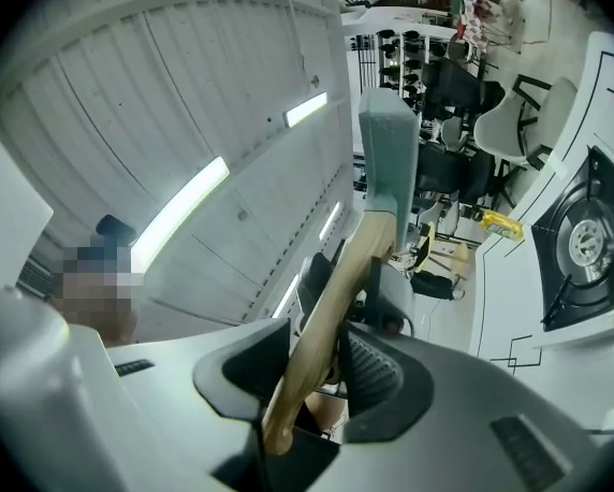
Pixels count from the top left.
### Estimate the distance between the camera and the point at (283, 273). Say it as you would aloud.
Three hundred twelve centimetres.

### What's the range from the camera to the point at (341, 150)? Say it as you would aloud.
Four hundred three centimetres.

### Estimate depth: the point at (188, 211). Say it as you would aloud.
One hundred nine centimetres.

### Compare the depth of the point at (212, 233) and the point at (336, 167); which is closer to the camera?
The point at (212, 233).

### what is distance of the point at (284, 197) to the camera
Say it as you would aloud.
Two hundred seventy centimetres.

